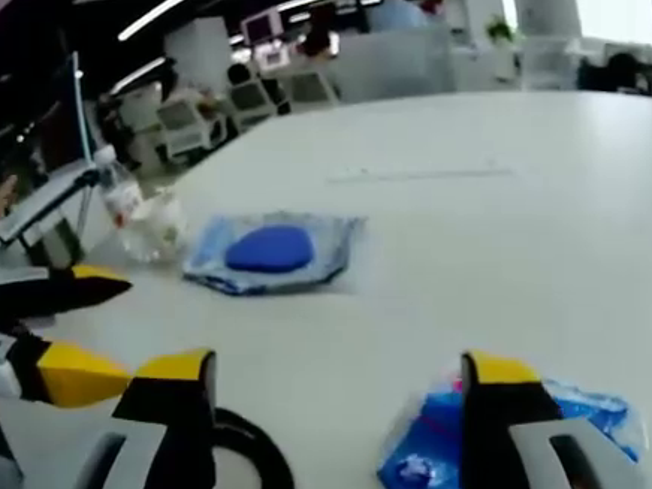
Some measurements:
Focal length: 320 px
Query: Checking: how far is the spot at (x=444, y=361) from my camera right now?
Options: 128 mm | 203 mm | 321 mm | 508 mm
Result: 203 mm
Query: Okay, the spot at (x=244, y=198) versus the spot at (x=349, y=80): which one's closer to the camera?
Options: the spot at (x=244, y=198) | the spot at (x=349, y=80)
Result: the spot at (x=244, y=198)
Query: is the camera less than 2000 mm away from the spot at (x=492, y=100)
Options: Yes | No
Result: Yes
